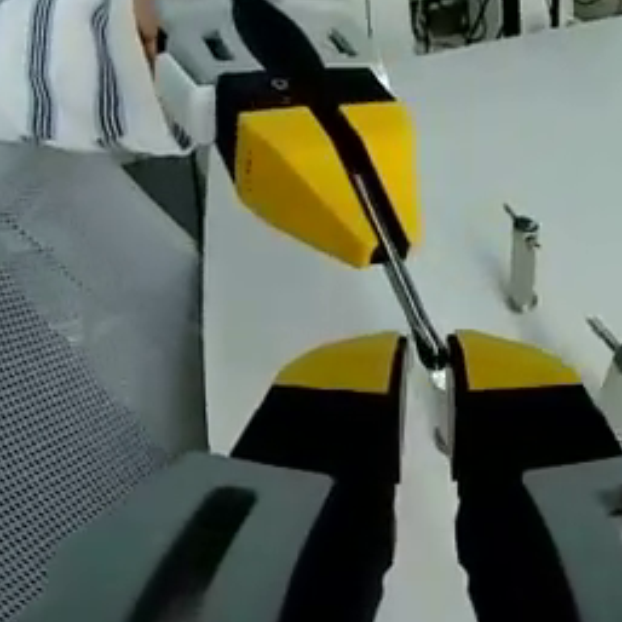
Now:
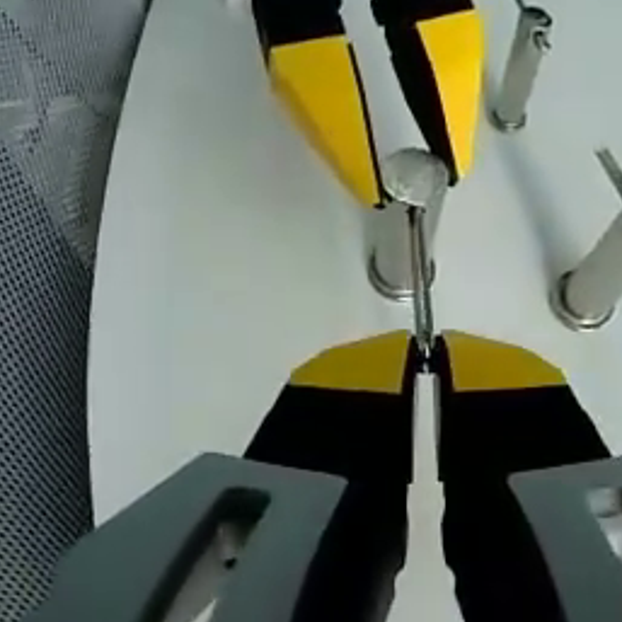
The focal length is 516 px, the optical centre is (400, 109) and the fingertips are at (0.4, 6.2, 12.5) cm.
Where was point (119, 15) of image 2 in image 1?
[180, 267]
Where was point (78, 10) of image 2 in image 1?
[143, 267]
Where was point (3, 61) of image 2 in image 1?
[88, 314]
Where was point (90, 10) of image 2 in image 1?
[154, 266]
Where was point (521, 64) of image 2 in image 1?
[522, 262]
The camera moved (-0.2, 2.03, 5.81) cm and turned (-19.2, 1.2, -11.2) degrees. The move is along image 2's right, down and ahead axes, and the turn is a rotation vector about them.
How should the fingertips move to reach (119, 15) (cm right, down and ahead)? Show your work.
Same point in image 1: (180, 267)
Lens distortion: too large to triangulate
Depth by eye ≈ 27.7 cm
Right of the camera ≈ -17.1 cm
Down from the camera ≈ -5.7 cm
Offset = (right, down, depth) - fingertips = (-17.1, -5.7, 27.7) - (0.4, 6.2, 12.5) = (-17.5, -11.9, 15.2) cm
Between the fingers? no
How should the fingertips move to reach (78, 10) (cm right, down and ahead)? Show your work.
Same point in image 1: (143, 267)
Lens distortion: too large to triangulate
Depth by eye ≈ 24.4 cm
Right of the camera ≈ -18.0 cm
Down from the camera ≈ -5.5 cm
Offset = (right, down, depth) - fingertips = (-18.0, -5.5, 24.4) - (0.4, 6.2, 12.5) = (-18.4, -11.7, 11.9) cm
Between the fingers? no
